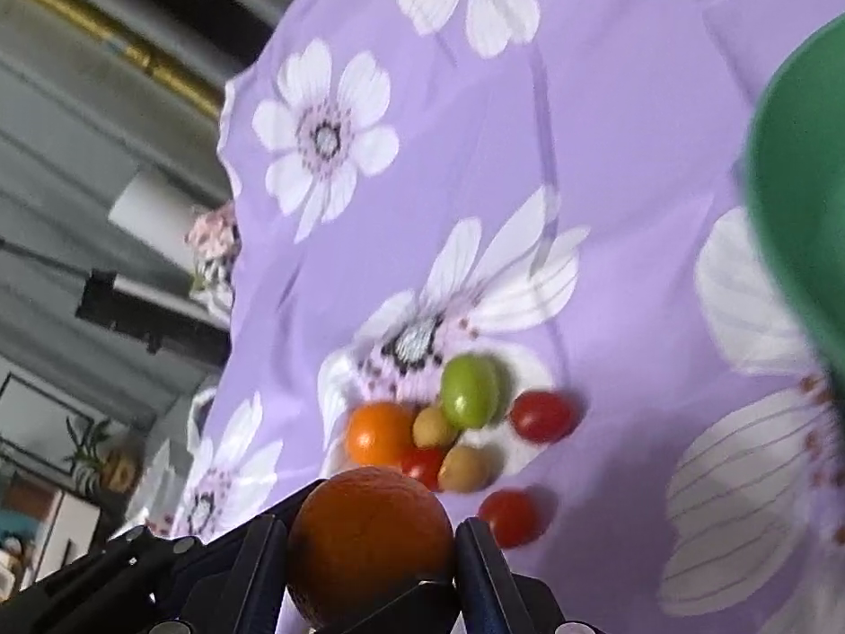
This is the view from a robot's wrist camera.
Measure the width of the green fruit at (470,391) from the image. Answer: 1.3 inches
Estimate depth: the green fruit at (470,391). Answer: 11.5 inches
